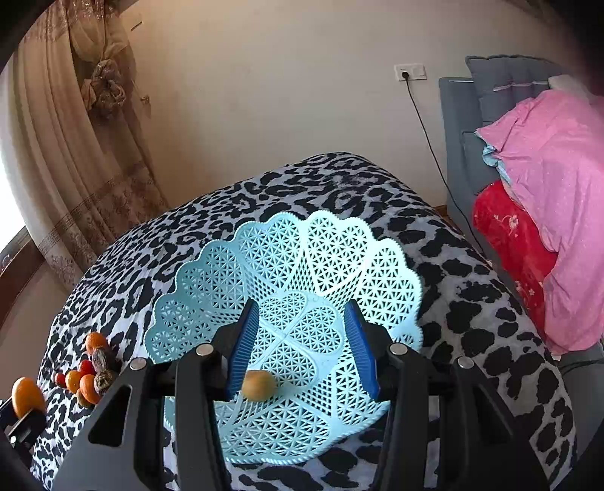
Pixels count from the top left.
Input: What's the distance between point x=177, y=299 and point x=438, y=287 (centimeters)? Reply in plain English.
Output: Around 24.5 cm, point to point.
Input: What's the distance between point x=267, y=112 and point x=251, y=152 (centimeters)? Reply in plain English.
Output: Around 23.1 cm, point to point.
Input: What's the distance between point x=115, y=358 and point x=313, y=188 (centimeters)? Reply in plain English.
Output: Around 40.6 cm, point to point.
Input: Can you see whether point x=267, y=112 or point x=115, y=358 is farther from the camera? Reply in plain English.
Output: Point x=267, y=112, I'd say.
Input: Need to know the nearer one: point x=216, y=280 or point x=251, y=152. Reply in plain English.
Output: That would be point x=216, y=280.
Input: How far is point x=313, y=188 from where the picture was taken (centimeters)? Reply in plain English.
Output: 38.4 cm from the camera.
